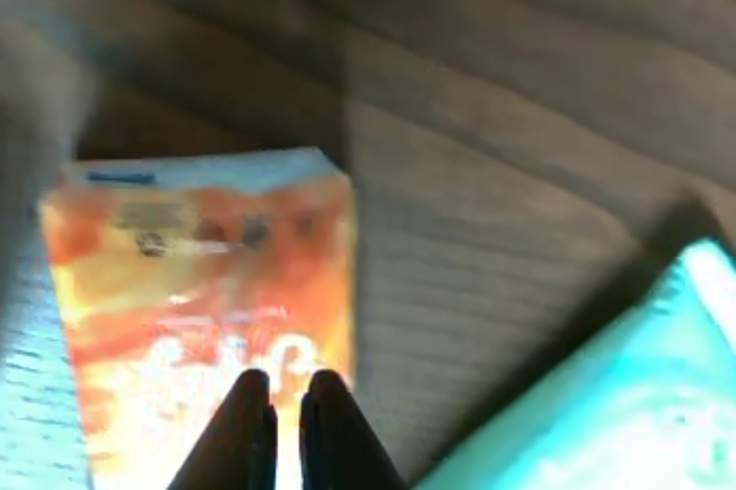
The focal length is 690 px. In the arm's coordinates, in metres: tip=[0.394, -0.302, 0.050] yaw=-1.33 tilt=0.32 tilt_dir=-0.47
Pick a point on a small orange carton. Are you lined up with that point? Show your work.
Small orange carton: pixel (204, 281)
Spot straight below the gripper: (251, 339)
Error right in the picture ≈ -0.008 m
Error up in the picture ≈ 0.010 m
Picture right, in the arm's axes = (cos(yaw), sin(yaw)) = (cos(-1.33), sin(-1.33)) = (0.238, -0.971)
Picture up, in the arm's axes = (-sin(yaw), cos(yaw)) = (0.971, 0.238)
Move = error right × picture right + error up × picture up = -0.008 × (0.238, -0.971) + 0.010 × (0.971, 0.238) = (0.008, 0.010) m
New position = tip + move = (0.394, -0.302) + (0.008, 0.010) = (0.402, -0.292) m
Distance to move = √(0.008² + 0.010²) = 0.013 m
Lined up (within 0.02 m)? 0.013 < 0.02, so yes
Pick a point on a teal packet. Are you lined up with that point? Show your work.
Teal packet: pixel (660, 416)
Spot straight below the gripper: (251, 339)
Error right in the picture ≈ 0.092 m
Error up in the picture ≈ -0.031 m
Picture right, in the arm's axes = (cos(yaw), sin(yaw)) = (cos(-1.33), sin(-1.33)) = (0.238, -0.971)
Picture up, in the arm's axes = (-sin(yaw), cos(yaw)) = (0.971, 0.238)
Move = error right × picture right + error up × picture up = 0.092 × (0.238, -0.971) + (-0.031) × (0.971, 0.238) = (-0.008, -0.097) m
New position = tip + move = (0.394, -0.302) + (-0.008, -0.097) = (0.386, -0.399) m
Distance to move = √((-0.008)² + (-0.097)²) = 0.097 m
Lined up (within 0.02 m)? 0.097 ≥ 0.02, so no
